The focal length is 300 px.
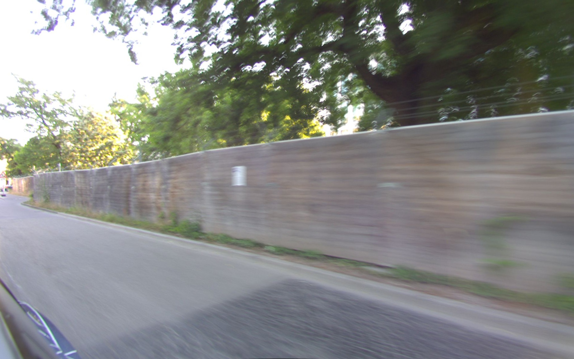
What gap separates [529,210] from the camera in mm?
3449

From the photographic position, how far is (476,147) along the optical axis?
3768 millimetres

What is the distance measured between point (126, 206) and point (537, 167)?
39.0ft

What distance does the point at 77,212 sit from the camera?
47.2ft

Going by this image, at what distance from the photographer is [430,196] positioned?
414cm

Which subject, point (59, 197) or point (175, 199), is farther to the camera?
point (59, 197)

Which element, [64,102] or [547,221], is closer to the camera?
[547,221]

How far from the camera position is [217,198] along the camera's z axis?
23.7 ft

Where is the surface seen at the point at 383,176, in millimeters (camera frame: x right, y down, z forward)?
(1563, -28, 4605)

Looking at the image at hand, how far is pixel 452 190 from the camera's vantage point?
3.95 m

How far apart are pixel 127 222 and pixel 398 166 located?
9.92 m

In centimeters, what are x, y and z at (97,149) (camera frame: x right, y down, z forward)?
(-1394, -211, 2247)

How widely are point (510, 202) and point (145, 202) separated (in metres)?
10.0

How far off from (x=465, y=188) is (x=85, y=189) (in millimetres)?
16136

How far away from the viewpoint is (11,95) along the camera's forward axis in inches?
1200

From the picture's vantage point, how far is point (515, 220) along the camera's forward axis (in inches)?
139

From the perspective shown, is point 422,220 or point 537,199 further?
point 422,220

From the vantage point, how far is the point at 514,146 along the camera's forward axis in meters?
3.49

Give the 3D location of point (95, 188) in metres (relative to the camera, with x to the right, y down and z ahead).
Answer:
(-8.64, 0.45, 13.77)

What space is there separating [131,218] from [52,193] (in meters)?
11.5

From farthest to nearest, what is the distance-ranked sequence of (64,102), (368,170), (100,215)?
(64,102) → (100,215) → (368,170)

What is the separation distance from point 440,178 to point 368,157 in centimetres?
108

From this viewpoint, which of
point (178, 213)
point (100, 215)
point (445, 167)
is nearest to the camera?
point (445, 167)
